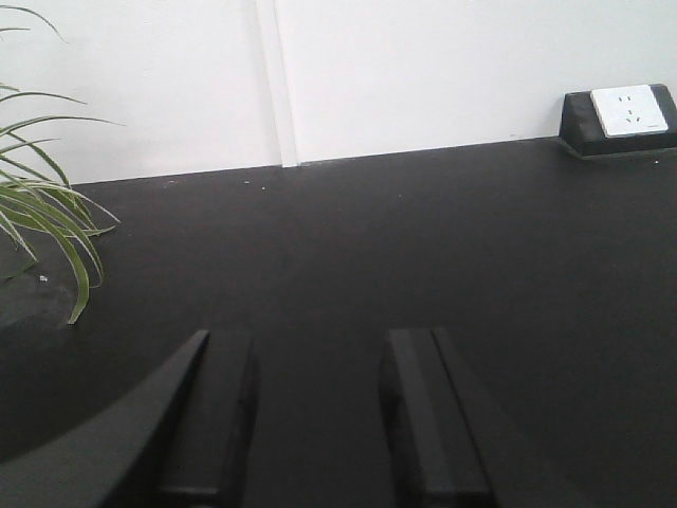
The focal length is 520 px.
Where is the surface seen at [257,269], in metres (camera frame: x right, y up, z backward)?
(-0.074, -0.042, -0.564)

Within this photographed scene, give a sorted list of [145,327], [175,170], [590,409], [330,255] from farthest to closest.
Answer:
[175,170]
[330,255]
[145,327]
[590,409]

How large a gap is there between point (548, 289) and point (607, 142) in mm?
359

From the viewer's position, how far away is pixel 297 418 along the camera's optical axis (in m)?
0.381

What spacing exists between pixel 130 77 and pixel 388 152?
39.7 cm

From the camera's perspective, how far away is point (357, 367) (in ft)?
1.376

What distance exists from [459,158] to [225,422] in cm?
73.6

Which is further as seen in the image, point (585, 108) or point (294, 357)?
point (585, 108)

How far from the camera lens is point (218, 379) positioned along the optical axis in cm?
9.8

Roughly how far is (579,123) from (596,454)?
54.3 centimetres

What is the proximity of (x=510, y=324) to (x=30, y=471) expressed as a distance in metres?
0.428

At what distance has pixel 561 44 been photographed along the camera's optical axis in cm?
76.1

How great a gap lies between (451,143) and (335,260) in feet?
1.165

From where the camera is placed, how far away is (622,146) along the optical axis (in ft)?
2.404

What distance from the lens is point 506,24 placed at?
0.749 metres

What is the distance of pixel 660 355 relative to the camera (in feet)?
1.315

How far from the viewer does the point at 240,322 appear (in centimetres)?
48.6

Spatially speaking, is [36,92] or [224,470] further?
[36,92]

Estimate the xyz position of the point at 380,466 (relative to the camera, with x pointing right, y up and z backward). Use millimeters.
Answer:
(34, -151, -341)

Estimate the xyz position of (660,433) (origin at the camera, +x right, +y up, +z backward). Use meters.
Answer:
(0.214, -0.131, -0.343)

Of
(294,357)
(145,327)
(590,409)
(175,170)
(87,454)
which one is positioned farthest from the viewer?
(175,170)

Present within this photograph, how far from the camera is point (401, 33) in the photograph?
29.64 inches

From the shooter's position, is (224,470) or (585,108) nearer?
(224,470)
